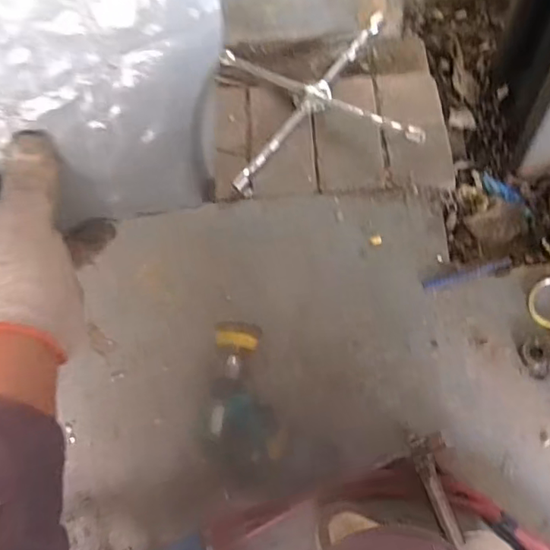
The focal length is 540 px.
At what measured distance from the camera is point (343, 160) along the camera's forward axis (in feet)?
3.01

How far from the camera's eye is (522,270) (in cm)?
79.2

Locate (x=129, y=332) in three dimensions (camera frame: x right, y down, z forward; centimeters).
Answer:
(-21.9, 9.0, 86.8)

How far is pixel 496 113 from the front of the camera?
3.101ft

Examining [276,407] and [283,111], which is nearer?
[276,407]

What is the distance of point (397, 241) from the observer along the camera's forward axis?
2.810 ft

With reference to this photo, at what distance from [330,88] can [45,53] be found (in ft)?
2.29

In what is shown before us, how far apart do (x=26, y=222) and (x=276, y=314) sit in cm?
56.0

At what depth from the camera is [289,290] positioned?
0.86m

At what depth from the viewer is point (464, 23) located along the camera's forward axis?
3.429 feet

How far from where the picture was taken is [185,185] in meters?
0.38

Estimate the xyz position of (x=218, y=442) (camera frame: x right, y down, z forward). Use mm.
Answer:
(-72, 228, 738)

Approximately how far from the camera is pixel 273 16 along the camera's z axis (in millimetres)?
1087

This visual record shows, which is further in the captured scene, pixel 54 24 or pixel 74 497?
pixel 74 497

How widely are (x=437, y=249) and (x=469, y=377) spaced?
8.32 inches

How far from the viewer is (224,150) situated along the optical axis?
0.94 meters

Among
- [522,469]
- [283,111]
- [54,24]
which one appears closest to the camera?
[54,24]

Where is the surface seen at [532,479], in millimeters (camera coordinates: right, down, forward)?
(362, 287, 704)

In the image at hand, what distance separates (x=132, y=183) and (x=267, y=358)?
49.9 centimetres

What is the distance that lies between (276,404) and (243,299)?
173 millimetres

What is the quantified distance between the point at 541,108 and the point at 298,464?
623 mm

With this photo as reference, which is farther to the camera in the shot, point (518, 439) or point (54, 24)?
point (518, 439)

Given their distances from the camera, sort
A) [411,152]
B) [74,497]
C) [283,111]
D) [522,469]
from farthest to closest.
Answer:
[283,111] → [411,152] → [74,497] → [522,469]
